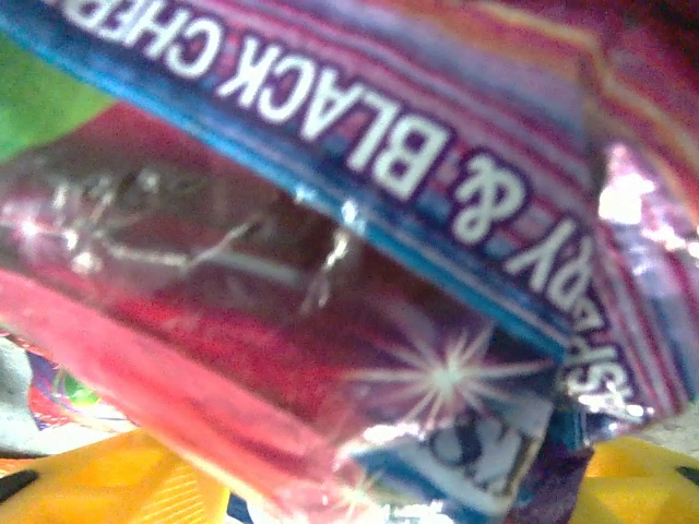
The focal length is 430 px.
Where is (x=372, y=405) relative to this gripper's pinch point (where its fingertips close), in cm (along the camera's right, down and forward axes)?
(0.2, -1.8, -4.2)

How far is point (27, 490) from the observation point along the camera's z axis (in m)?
0.060

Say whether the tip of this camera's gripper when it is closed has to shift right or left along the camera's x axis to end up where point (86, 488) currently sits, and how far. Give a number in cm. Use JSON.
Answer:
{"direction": "left", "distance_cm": 3.9}

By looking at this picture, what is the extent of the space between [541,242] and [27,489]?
0.251ft

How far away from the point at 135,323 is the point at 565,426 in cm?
5.8

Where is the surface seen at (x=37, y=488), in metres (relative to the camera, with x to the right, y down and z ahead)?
(-0.044, 0.032, 0.060)

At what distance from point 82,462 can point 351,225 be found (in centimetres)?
6.0

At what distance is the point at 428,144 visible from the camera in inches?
1.89

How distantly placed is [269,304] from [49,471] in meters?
0.047

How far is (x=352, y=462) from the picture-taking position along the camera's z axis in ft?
0.176

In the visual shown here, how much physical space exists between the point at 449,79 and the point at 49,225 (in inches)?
1.97

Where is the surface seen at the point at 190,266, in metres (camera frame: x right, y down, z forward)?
(-0.019, 0.001, 0.050)

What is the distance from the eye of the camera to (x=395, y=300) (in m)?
0.050

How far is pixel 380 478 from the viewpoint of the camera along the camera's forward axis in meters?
0.054

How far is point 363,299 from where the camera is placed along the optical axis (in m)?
0.050

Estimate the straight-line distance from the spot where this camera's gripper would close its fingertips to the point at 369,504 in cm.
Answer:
3.8

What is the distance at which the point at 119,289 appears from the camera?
5.0cm

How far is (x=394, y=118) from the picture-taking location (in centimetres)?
4.8

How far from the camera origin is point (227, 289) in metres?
0.050

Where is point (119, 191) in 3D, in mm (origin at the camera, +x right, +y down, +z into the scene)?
(-27, -8, 50)
